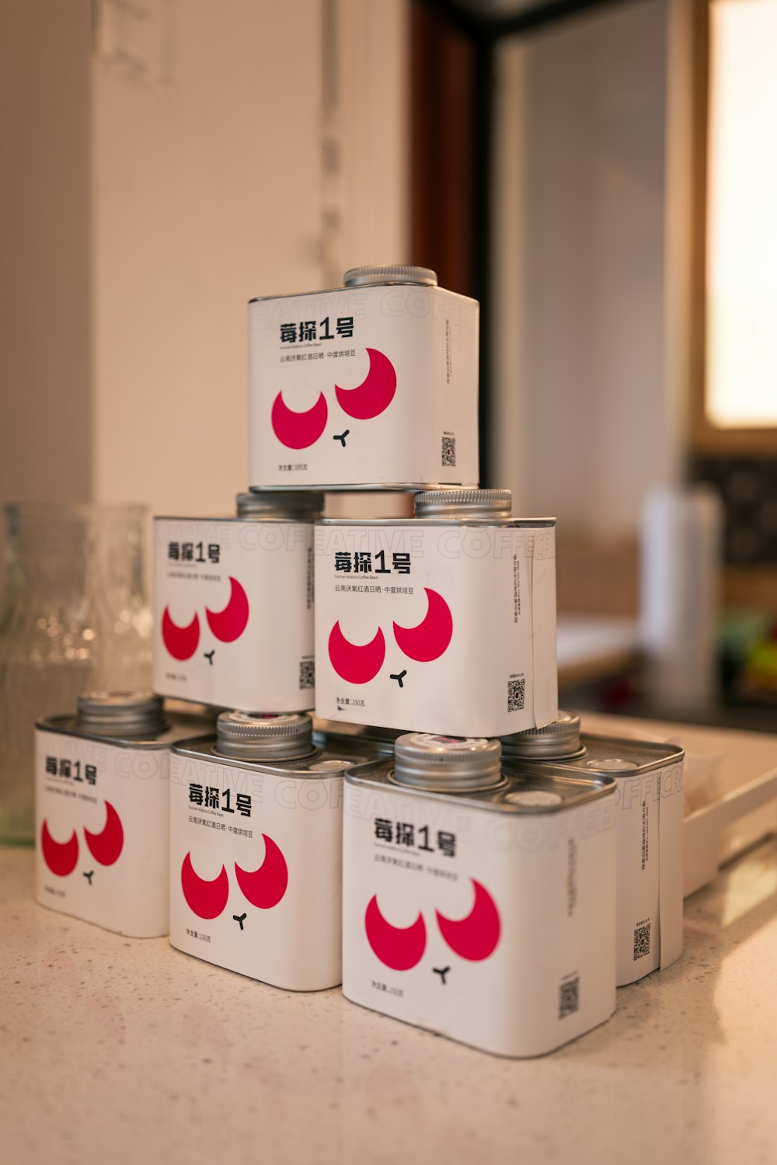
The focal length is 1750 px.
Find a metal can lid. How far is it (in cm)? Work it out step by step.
Location: (447, 762)
Edge pixels: (394, 759), (501, 764)
Apparent span = sqrt((501 - 394)^2 + (764 - 759)^2) = 107 px
Real span ≈ 4.4 cm
Distance from the camera = focal length * real span / apparent span = 1750 * 4.4 / 107 = 72.0 cm
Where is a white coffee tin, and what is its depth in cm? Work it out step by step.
Location: (482, 908)
Edge pixels: (345, 824), (613, 987)
Apparent span = sqrt((613 - 345)^2 + (987 - 824)^2) = 314 px
Real span ≈ 12.7 cm
Distance from the camera = focal length * real span / apparent span = 1750 * 12.7 / 314 = 70.8 cm
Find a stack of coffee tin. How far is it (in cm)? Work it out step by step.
Location: (392, 704)
Edge pixels: (282, 296), (451, 1036)
Apparent span = sqrt((451 - 282)^2 + (1036 - 296)^2) = 759 px
Real span ≈ 33.5 cm
Distance from the camera = focal length * real span / apparent span = 1750 * 33.5 / 759 = 77.2 cm
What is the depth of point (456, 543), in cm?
74.0
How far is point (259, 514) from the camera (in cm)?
83.2
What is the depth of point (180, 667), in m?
0.849
